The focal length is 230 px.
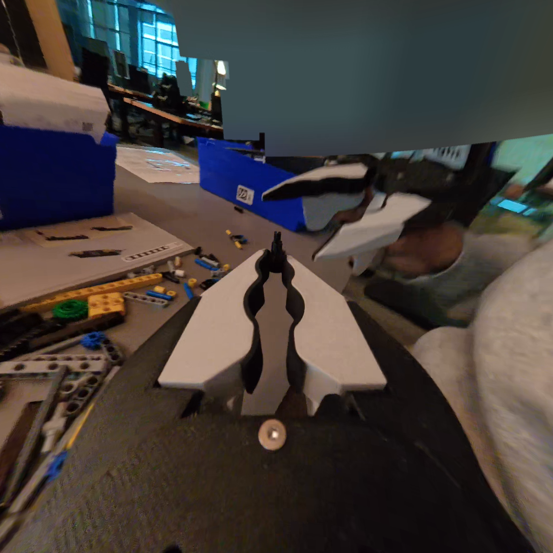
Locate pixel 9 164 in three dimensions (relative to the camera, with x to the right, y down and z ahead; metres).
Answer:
(-0.252, -0.106, 0.219)

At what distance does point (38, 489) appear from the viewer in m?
0.105

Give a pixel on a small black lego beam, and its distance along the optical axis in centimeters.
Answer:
(276, 244), 14.0 centimeters

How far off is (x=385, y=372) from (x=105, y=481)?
6.9 centimetres

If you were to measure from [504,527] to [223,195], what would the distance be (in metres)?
0.562

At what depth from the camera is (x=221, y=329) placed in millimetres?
81

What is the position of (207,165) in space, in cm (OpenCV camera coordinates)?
(-15.2, -24.3, 51.0)

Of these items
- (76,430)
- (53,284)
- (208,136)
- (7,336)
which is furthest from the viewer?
(208,136)

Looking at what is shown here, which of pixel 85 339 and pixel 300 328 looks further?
pixel 85 339

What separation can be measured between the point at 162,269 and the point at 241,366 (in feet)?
0.758

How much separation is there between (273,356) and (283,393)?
35mm

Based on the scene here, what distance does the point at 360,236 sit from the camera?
153 millimetres

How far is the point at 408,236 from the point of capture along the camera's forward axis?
217 mm

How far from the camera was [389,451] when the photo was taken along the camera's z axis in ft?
0.156

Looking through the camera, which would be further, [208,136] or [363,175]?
[208,136]

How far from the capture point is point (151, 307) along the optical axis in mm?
214

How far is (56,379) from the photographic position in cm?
13.5

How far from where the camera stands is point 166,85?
2.067 metres
